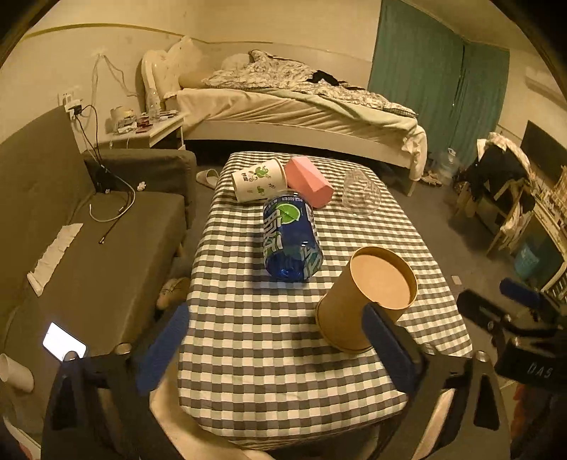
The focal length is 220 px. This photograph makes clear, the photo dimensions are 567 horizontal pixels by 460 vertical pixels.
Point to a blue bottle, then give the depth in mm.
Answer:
[290, 240], 231 mm

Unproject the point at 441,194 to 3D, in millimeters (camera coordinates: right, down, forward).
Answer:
(1787, -514, 1817)

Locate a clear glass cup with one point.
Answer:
(361,191)

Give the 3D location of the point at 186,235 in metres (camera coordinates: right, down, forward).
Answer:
(-0.436, -0.032, 1.007)

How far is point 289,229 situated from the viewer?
0.798 ft

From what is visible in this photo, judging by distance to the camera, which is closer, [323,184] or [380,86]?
[323,184]

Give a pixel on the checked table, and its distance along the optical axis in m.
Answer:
(276,346), 0.207 m

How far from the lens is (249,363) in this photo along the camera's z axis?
190 mm

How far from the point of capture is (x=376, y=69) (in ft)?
6.564

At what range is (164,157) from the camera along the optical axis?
684mm

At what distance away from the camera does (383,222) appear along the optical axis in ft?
1.261

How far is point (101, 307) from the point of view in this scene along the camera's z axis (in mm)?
396

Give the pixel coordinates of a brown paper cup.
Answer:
(361,300)

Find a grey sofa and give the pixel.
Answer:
[88, 247]

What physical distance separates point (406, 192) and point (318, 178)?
1660 mm

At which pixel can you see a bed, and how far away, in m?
(301, 106), 1.205 m

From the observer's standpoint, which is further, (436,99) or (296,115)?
(436,99)

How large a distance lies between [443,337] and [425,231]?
136.2cm

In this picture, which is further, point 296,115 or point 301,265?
point 296,115

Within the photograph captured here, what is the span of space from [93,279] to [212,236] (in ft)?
1.452

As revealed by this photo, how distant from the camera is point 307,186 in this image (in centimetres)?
36.5

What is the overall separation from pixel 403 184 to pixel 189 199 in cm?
171.9

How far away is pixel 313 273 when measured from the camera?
0.262 m
